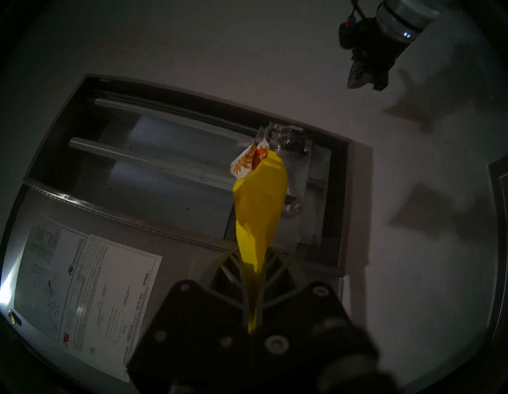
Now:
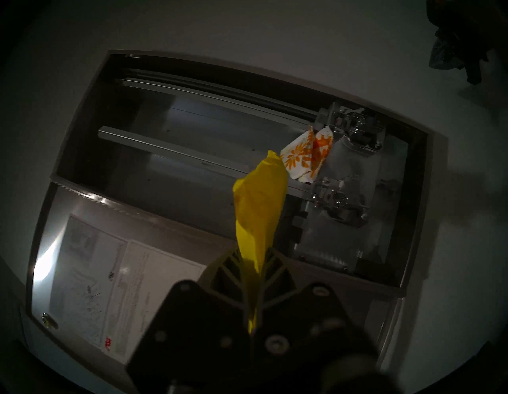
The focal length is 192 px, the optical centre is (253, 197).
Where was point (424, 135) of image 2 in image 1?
[345, 144]
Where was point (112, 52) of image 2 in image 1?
[88, 75]
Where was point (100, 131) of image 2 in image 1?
[71, 141]
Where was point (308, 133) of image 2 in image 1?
[251, 145]
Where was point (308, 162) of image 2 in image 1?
[249, 164]
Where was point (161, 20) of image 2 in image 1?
[131, 53]
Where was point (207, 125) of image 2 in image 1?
[167, 142]
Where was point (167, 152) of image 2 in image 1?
[130, 159]
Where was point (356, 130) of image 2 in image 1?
[288, 141]
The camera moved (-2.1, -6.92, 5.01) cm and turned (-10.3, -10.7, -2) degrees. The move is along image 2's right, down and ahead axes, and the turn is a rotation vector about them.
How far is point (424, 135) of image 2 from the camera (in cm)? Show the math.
Same point in image 1: (345, 144)
Lens distortion: too large to triangulate
Depth by eye ≈ 29.1 cm
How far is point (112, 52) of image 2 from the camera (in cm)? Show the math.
Same point in image 1: (88, 75)
Lens distortion: too large to triangulate
Depth by eye ≈ 31.6 cm
